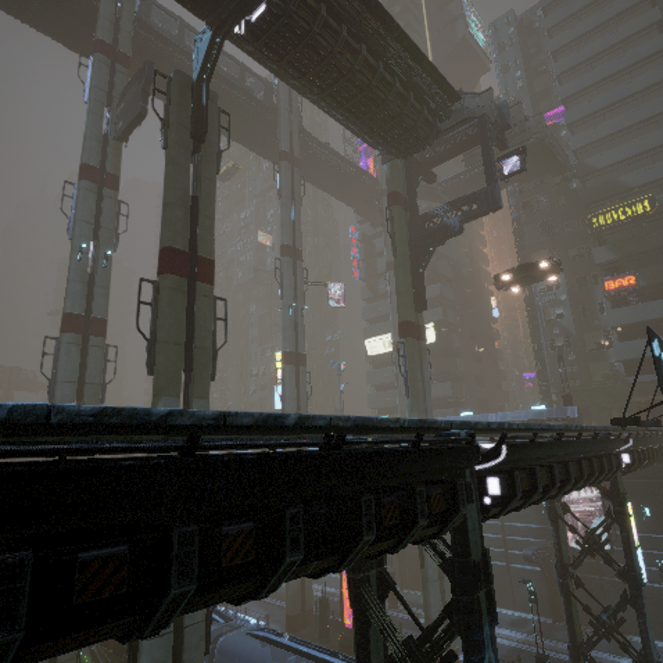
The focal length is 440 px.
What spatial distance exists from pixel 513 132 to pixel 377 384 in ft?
109

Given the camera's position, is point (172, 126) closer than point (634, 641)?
Yes

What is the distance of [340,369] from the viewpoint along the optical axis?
49.5m

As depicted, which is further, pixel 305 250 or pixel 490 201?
pixel 305 250

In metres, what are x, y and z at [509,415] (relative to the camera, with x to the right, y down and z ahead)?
(14.02, 6.63, 35.54)

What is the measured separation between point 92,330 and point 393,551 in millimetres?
21910

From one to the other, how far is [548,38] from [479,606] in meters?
61.3

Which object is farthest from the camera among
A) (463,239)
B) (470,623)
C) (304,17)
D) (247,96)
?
(463,239)

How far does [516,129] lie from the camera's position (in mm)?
35955

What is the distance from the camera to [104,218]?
25.3 m

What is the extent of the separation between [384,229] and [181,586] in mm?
48281

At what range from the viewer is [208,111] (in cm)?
1892

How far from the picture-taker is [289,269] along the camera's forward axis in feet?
118

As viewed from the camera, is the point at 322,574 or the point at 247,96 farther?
the point at 247,96

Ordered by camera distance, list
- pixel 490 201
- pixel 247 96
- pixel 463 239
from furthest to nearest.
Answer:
1. pixel 463 239
2. pixel 247 96
3. pixel 490 201

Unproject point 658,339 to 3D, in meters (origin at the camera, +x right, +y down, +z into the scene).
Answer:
(10.63, 0.25, 14.79)

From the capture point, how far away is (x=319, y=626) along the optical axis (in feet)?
93.0

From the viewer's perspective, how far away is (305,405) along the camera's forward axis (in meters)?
34.4

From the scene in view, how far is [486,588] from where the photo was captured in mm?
8734

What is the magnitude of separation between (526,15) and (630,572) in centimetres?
5993

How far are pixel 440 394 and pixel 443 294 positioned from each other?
39.6 feet

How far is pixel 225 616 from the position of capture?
1900cm

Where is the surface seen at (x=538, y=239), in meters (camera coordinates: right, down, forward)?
(21.43, -9.59, 46.66)
